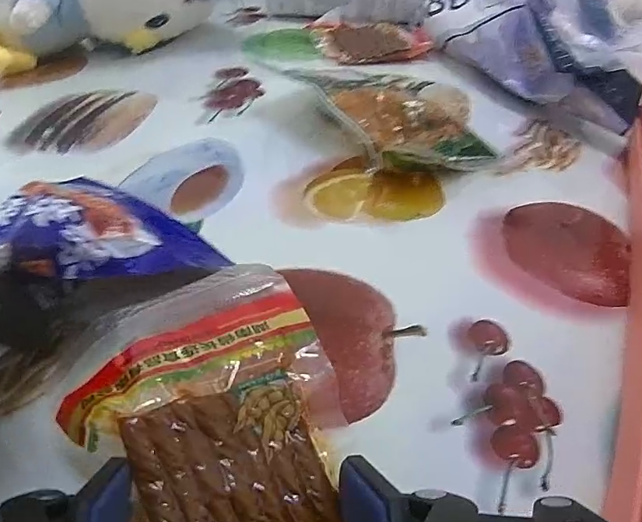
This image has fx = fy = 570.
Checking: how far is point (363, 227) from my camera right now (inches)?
11.5 in
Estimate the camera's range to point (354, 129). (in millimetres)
331 mm
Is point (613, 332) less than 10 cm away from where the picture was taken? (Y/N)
N
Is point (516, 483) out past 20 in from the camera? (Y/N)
N
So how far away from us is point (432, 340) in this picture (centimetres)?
23.5 cm
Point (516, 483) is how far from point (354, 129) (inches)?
8.5 in
